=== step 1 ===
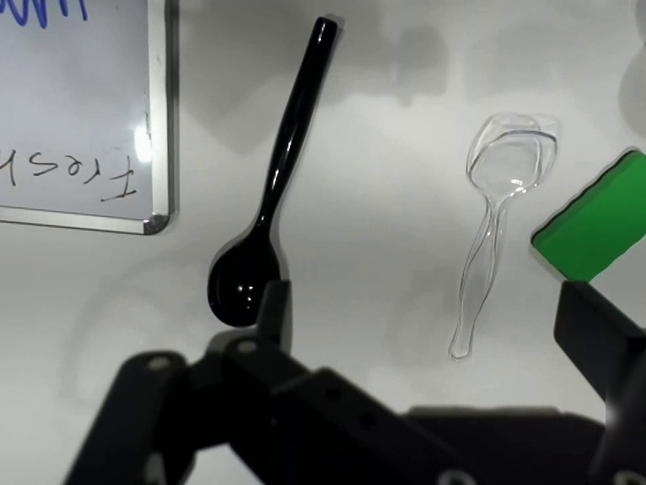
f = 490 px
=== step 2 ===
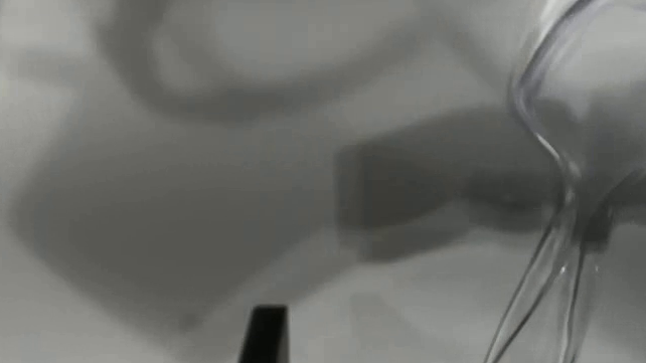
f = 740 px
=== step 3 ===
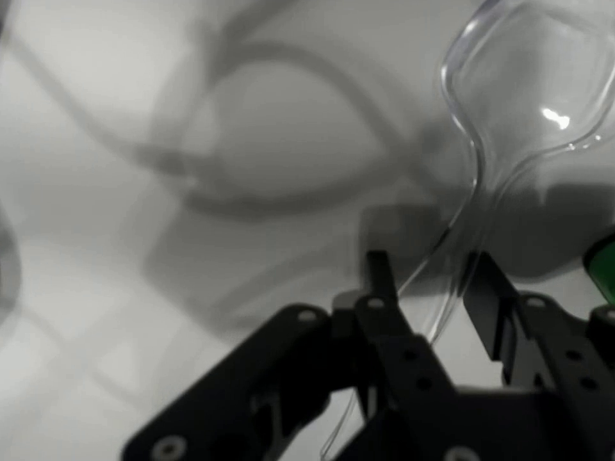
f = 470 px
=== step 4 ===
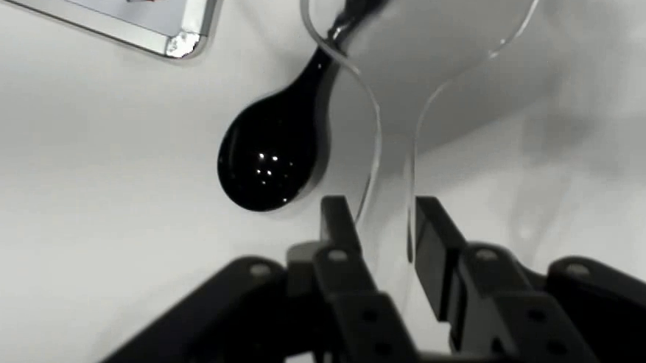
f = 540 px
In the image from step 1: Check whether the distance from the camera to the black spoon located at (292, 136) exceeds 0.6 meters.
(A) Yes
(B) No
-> (B) No
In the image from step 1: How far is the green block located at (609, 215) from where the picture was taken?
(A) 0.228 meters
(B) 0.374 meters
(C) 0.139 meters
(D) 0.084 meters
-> (B) 0.374 meters
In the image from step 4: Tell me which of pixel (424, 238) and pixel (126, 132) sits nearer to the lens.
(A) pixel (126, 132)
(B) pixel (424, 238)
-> (B) pixel (424, 238)
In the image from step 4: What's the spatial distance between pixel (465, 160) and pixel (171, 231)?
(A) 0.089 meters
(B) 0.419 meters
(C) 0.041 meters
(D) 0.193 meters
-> (D) 0.193 meters
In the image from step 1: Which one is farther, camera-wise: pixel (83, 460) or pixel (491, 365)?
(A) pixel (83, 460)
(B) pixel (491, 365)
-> (B) pixel (491, 365)
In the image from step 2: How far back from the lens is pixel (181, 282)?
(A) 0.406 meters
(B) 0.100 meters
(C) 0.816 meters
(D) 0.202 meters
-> (D) 0.202 meters
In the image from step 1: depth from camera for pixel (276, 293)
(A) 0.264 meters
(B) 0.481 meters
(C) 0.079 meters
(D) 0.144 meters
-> (D) 0.144 meters
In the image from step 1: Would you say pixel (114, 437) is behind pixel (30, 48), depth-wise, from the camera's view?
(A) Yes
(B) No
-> (B) No
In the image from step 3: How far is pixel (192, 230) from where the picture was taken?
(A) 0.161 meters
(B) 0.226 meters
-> (A) 0.161 meters
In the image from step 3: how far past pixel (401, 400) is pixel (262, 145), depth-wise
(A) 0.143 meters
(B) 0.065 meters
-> (B) 0.065 meters
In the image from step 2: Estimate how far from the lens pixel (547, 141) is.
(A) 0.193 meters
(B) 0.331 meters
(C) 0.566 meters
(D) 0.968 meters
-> (A) 0.193 meters
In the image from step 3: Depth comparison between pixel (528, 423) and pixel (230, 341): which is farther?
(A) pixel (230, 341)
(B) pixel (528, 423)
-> (A) pixel (230, 341)
